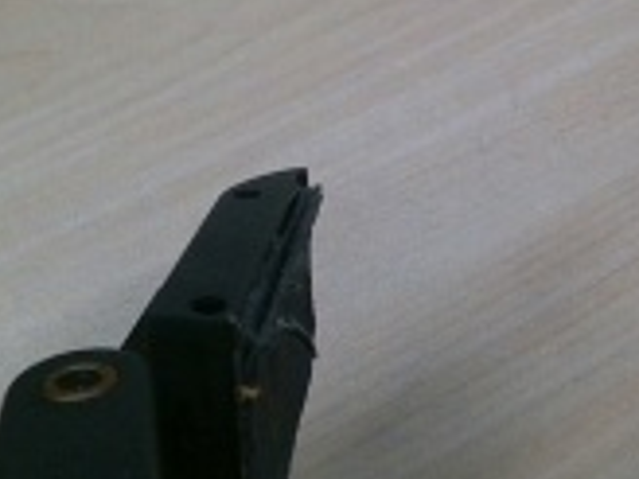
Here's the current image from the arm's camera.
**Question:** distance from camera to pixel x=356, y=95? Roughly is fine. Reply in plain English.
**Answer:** 6 inches, roughly.

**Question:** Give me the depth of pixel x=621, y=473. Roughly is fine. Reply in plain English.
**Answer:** That's 5 inches.

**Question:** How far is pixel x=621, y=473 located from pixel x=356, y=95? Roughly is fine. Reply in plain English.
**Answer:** Looks like 3 inches.

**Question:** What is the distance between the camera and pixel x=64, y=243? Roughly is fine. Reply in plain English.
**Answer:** Approximately 5 inches.

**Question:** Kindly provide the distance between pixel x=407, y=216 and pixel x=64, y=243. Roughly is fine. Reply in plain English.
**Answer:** ~2 inches

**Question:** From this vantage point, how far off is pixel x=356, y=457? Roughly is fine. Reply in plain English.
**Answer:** Its depth is about 5 inches.

